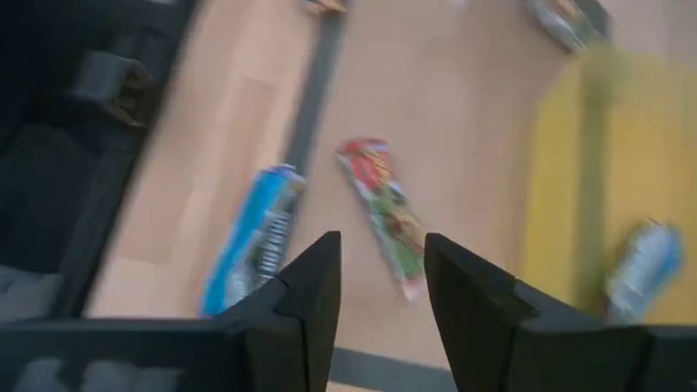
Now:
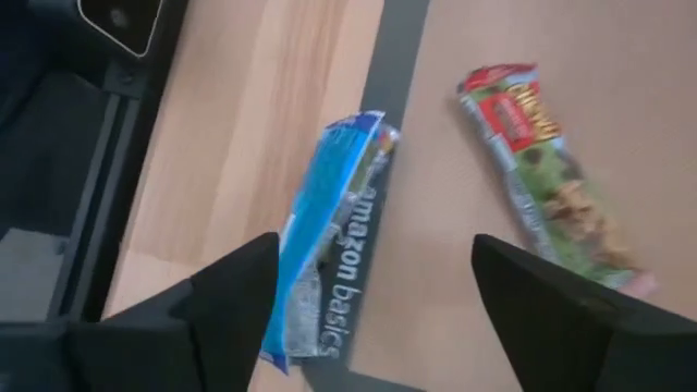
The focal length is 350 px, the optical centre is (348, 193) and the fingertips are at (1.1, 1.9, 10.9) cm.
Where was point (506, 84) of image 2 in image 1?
[367, 150]
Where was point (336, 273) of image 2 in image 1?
[260, 266]
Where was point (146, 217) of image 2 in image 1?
[128, 234]
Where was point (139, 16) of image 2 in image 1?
[138, 100]
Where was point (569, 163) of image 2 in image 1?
[399, 196]
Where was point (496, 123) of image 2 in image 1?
[360, 173]
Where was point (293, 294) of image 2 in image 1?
[231, 275]
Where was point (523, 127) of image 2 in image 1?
[374, 175]
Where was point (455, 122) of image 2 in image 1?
[336, 172]
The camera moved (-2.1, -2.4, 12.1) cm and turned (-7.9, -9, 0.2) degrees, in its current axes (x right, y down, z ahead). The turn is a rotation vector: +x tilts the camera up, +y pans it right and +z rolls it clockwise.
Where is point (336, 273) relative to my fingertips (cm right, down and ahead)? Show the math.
Match in image 1: (260, 266)
Lens distortion: small
Without the rotation = (260, 266) rotated by (7.9, 9, -0.2) degrees = (318, 216)
Parallax in y = 216 - 273 = -57 px
Pixels from centre = 216 - 193 = 23 px
Depth = (focal length × move down - pixels from centre × move ahead) / parallax = (350 × (-2.4) - 23 × 12.1) / (-57) = (-840 - 278.3) / (-57) = -1118.3 / (-57) = 19.6 cm
Right of the camera = (x - centre x) × depth / focal length = (336 - 348) × 19.6 / 350 = -0.7 cm
Down from the camera = (y - centre y) × depth / focal length = (273 - 193) × 19.6 / 350 = 4.5 cm
From the fingertips = (right, down, depth) - fingertips = (-0.7, 4.5, 19.6) - (1.1, 1.9, 10.9) = (-1.8, 2.6, 8.7) cm
Is that point where the fingertips would close? no
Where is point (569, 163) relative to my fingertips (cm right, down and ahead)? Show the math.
Match in image 1: (399, 196)
Lens distortion: small
Without the rotation = (399, 196) rotated by (7.9, 9, -0.2) degrees = (458, 146)
Parallax in x = 458 - 569 = -111 px
Pixels from centre = 458 - 348 = 110 px
Depth = (focal length × move right - pixels from centre × move ahead) / parallax = (350 × (-2.1) - 110 × 12.1) / (-111) = (-735 - 1331) / (-111) = -2066 / (-111) = 18.6 cm
Right of the camera ≈ 11.9 cm
Down from the camera ≈ -1.6 cm
From the fingertips = (right, down, depth) - fingertips = (11.9, -1.6, 18.6) - (1.1, 1.9, 10.9) = (10.8, -3.5, 7.7) cm
Is that point where the fingertips would close? no
